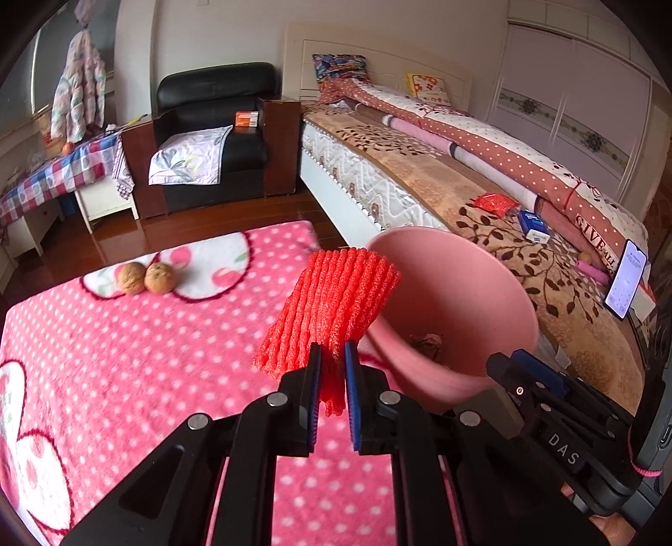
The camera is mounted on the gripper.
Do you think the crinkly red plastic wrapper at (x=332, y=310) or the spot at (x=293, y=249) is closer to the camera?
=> crinkly red plastic wrapper at (x=332, y=310)
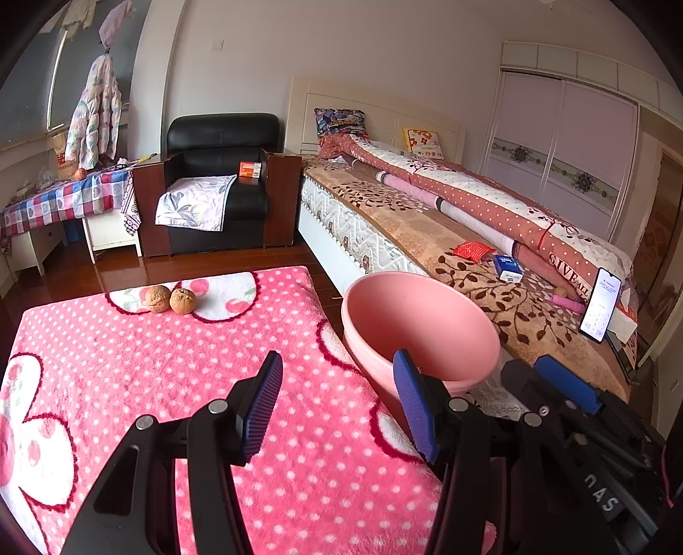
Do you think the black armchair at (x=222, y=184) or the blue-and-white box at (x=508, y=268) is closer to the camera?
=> blue-and-white box
